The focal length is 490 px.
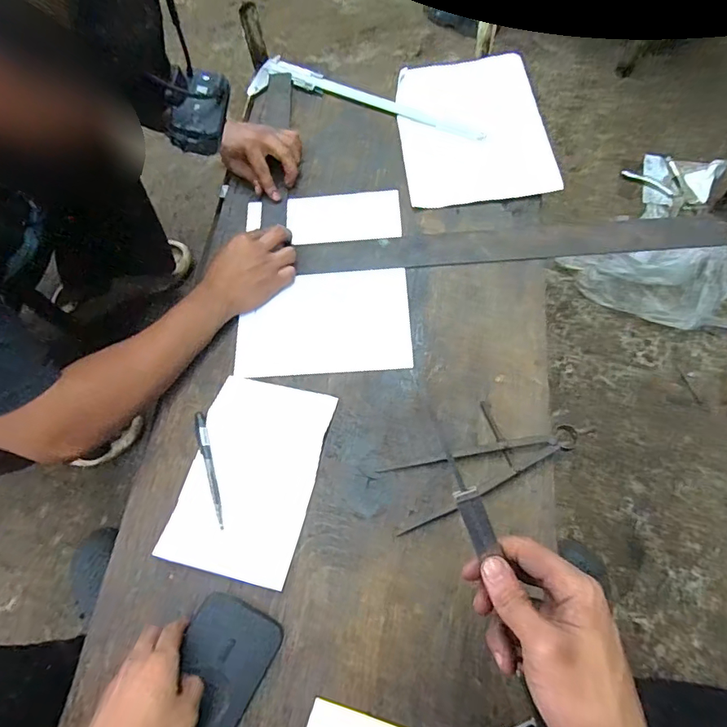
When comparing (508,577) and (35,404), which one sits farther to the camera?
(35,404)

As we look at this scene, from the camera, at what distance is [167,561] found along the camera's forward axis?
503 millimetres

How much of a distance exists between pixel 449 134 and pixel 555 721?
28.64 inches

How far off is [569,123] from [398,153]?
74.4cm

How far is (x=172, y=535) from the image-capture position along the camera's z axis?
51.2 cm

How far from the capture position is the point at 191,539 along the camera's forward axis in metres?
0.509

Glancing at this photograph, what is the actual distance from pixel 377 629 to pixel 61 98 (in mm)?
725

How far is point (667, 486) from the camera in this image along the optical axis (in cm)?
79.0

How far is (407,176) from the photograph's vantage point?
713 millimetres

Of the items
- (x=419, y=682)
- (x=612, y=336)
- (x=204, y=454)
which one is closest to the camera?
(x=419, y=682)

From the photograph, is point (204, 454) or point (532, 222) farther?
point (532, 222)

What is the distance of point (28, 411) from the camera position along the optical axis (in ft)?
1.509

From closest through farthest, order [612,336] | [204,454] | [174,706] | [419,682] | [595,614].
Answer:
1. [595,614]
2. [174,706]
3. [419,682]
4. [204,454]
5. [612,336]

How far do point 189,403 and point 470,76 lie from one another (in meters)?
0.670

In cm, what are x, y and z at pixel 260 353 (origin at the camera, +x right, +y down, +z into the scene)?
(-12.9, -1.3, 61.2)

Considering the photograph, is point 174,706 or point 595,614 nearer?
point 595,614

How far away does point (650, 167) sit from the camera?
3.585ft

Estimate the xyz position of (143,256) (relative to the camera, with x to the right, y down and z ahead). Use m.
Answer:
(-0.394, -0.192, 0.878)

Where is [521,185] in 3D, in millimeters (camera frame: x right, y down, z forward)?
(221, -249, 685)

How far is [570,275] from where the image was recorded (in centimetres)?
97.7

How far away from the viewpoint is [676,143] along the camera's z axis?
111.7 centimetres

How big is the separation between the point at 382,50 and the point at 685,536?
1376 millimetres

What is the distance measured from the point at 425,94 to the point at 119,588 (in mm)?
803
